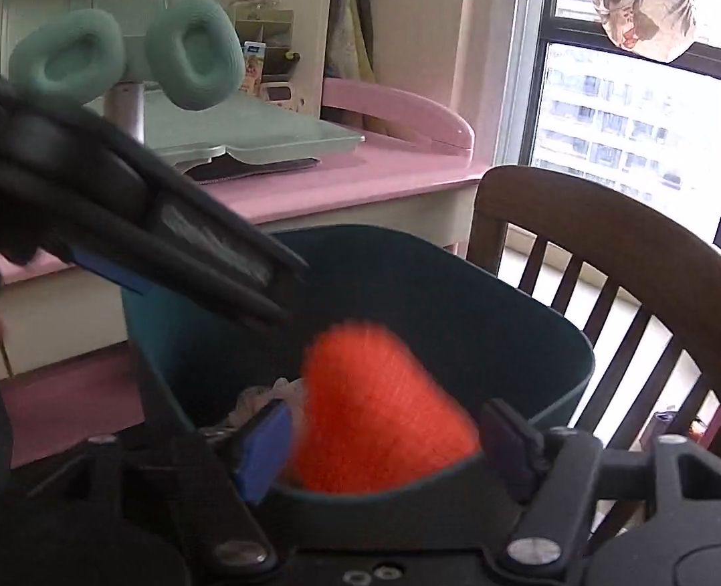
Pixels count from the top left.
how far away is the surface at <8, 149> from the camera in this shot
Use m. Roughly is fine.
About 0.07m

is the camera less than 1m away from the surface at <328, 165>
Yes

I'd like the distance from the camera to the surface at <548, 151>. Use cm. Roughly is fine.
About 237cm

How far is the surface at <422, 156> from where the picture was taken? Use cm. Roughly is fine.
About 62cm

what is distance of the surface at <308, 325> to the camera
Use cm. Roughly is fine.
About 38cm

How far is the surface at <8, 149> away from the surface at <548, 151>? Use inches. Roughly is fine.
About 103in

